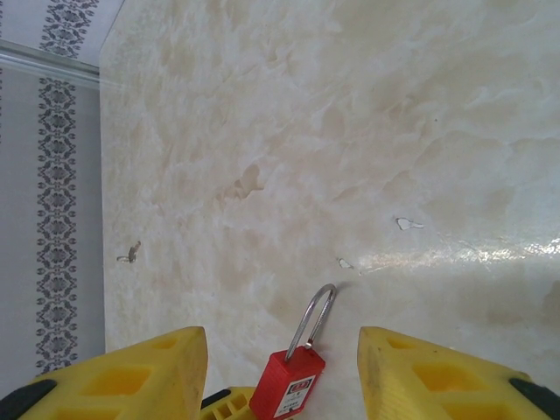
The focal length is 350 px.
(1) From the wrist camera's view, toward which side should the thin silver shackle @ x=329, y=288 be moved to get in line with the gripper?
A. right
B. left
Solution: B
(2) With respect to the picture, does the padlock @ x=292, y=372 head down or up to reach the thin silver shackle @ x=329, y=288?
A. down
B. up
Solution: B
